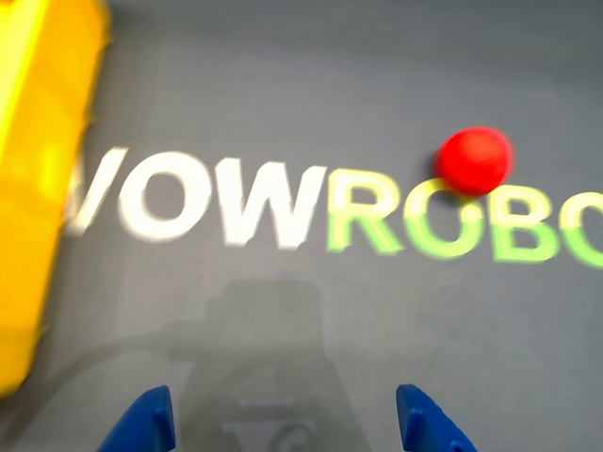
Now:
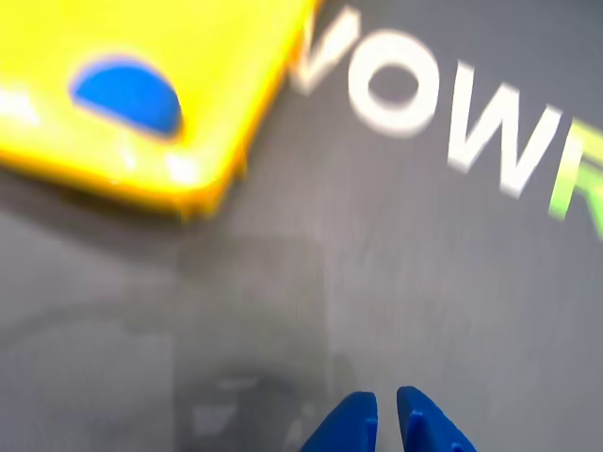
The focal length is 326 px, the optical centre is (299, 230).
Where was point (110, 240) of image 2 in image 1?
out of view
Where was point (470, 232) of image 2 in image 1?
[261, 301]
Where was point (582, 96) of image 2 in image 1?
[340, 136]
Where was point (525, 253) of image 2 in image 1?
[313, 300]
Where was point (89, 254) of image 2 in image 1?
out of view
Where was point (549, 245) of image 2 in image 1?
[333, 284]
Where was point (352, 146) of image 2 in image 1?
[137, 266]
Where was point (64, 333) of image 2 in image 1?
out of view
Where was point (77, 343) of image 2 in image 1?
out of view
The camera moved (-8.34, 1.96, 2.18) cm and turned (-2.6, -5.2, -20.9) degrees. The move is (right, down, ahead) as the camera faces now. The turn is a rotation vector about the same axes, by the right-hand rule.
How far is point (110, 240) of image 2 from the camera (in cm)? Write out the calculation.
Match in image 1: out of view, so can't triangulate
Depth: about 11.5 cm
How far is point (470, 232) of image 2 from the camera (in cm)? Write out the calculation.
Match in image 1: (261, 301)
Lens distortion: small
With the camera's turn undone = (261, 301) rotated by (2.6, 5.2, 20.9) degrees = (271, 273)
Parallax in x = 271 - 470 = -199 px
Pixels from centre = 271 - 299 = -28 px
Depth = (focal length * move right - pixels from centre * move ahead) / parallax = (326 * (-8.34) - (-28) * 2.18) / (-199) = (-2718.84 - (-61.04)) / (-199) = -2657.8 / (-199) = 13.4 cm
